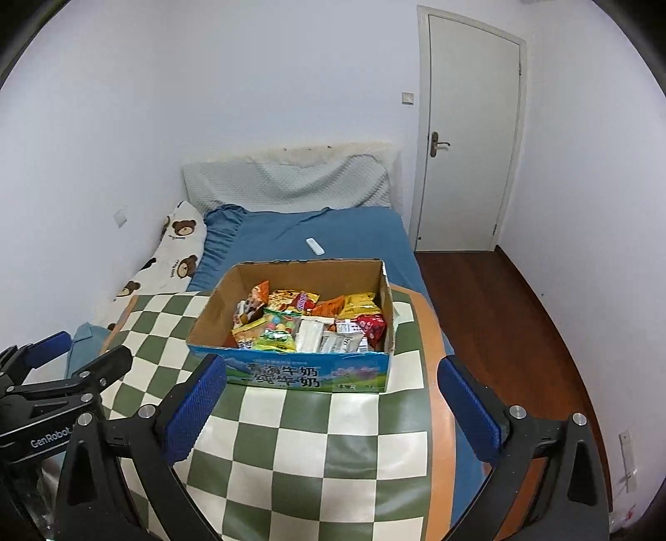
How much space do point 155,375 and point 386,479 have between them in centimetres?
47.3

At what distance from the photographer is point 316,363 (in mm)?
341

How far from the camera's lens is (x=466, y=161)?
1.490 meters

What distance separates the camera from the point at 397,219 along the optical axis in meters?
1.501

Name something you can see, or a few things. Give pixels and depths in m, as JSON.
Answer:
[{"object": "candy-ball pack", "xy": [278, 331], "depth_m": 0.418}, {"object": "cardboard milk box", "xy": [291, 376], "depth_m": 0.370}, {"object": "red pack", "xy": [372, 326], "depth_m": 0.439}, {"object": "green-and-white checkered table", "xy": [291, 440], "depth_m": 0.334}, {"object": "yellow pack", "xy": [361, 302], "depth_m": 0.494}]

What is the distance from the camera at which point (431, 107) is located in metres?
1.267

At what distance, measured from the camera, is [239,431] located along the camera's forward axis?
0.349 meters

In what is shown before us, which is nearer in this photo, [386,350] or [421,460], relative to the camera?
[421,460]

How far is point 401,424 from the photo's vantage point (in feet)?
1.095

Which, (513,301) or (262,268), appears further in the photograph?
(513,301)

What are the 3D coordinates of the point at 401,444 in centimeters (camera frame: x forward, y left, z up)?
(31.1, -10.2, -24.0)

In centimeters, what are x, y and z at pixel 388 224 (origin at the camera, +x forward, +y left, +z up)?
(145.2, -33.0, 32.1)

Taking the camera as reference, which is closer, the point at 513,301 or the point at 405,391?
the point at 405,391

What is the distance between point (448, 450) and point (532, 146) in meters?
1.940

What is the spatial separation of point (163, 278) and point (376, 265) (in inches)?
43.53

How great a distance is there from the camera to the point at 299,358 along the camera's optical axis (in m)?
0.336

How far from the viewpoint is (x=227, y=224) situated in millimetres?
1516

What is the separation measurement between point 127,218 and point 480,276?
235.1 centimetres
